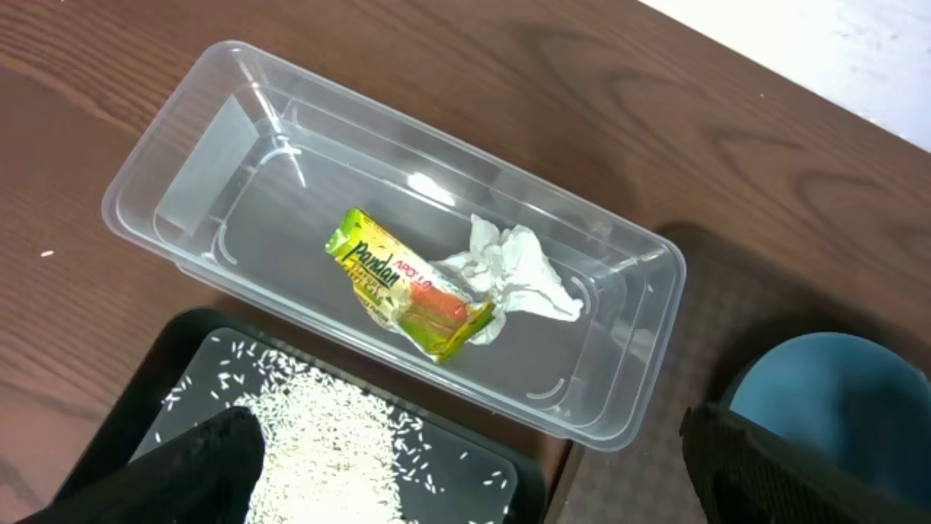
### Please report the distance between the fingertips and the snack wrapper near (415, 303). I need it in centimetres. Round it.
Something like 24 centimetres.

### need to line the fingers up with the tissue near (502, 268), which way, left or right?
Going by the photo, right.

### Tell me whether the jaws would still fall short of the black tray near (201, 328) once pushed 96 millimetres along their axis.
Yes

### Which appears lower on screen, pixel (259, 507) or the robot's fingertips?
In the frame, pixel (259, 507) appears lower than the robot's fingertips.

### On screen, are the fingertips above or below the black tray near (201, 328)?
In the photo, the fingertips are below the black tray near (201, 328).

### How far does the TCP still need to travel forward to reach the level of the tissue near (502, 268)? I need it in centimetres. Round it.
The tissue near (502, 268) is 23 centimetres ahead.

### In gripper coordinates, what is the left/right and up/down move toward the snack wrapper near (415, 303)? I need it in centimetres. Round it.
Aligning the claw with the snack wrapper near (415, 303) in the gripper frame takes 4 centimetres left and 10 centimetres down.

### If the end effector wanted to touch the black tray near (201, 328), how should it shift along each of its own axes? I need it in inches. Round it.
The fingertips will meet the black tray near (201, 328) after a gripper-frame move of 7 inches left, 5 inches down and 8 inches forward.

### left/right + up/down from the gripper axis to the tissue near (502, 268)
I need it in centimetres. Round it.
The in-plane displacement from the gripper axis to the tissue near (502, 268) amounts to 2 centimetres right and 8 centimetres down.

